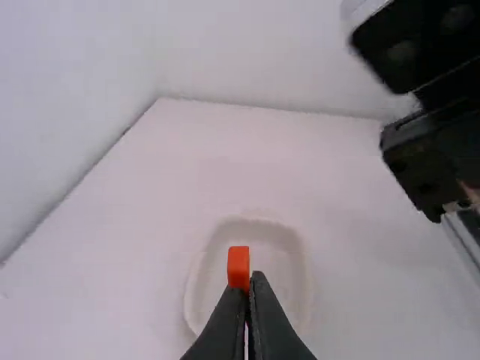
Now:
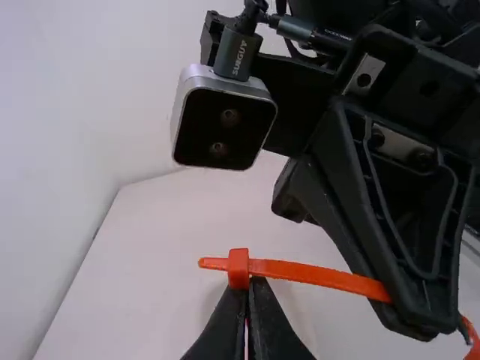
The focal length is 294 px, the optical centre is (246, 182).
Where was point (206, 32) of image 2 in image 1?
moved
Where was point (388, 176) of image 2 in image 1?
out of view
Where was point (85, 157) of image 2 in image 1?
[133, 57]
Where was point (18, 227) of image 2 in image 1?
[56, 100]
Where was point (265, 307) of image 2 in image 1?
on the gripper
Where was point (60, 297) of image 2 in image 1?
[74, 181]
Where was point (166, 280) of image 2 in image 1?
[177, 204]
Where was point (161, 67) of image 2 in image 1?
out of view
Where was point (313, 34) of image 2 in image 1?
moved
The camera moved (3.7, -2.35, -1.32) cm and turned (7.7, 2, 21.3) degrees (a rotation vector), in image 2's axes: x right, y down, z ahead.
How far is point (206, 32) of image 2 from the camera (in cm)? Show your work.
Same point in image 1: it moved, so can't triangulate
Estimated depth ≈ 13.8 cm
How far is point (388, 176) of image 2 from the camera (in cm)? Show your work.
Same point in image 1: out of view, so can't triangulate
Estimated depth ≈ 11.9 cm
